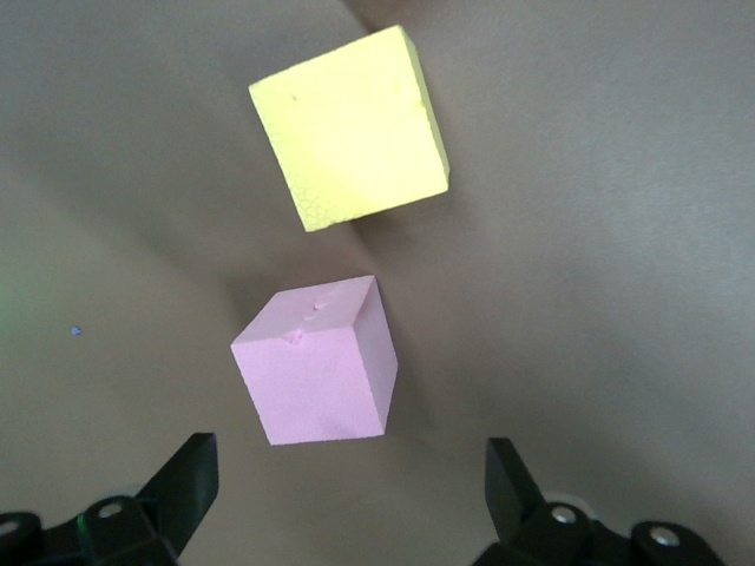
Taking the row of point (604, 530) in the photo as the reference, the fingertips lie above it.
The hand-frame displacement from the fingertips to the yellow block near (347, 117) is 0.2 cm left, 12.3 cm up and 1.1 cm forward.
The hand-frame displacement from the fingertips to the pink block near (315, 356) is 1.9 cm left, 2.8 cm up and 4.4 cm forward.
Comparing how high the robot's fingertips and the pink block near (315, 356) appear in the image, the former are lower.
